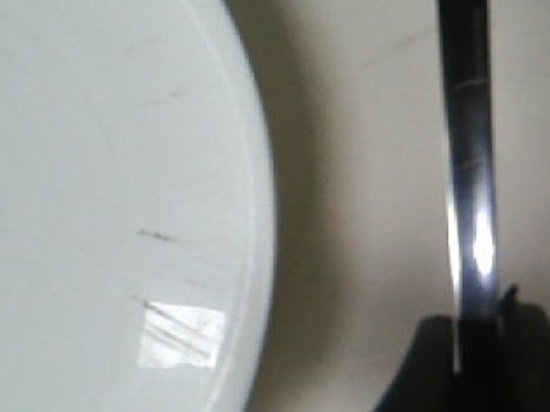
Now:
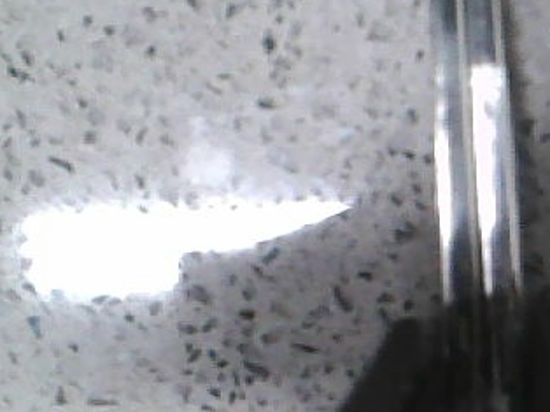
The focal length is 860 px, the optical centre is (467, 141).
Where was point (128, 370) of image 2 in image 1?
out of view
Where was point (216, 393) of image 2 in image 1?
out of view
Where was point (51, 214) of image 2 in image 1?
out of view
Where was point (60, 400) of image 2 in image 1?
out of view
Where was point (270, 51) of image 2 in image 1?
out of view
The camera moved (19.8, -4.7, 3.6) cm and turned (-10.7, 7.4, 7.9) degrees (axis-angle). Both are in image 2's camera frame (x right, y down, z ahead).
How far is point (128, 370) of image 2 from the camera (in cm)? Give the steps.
Same point in image 1: out of view, so can't triangulate
Depth: about 12.8 cm
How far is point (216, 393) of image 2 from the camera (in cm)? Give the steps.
Same point in image 1: out of view, so can't triangulate
Depth: about 12.8 cm
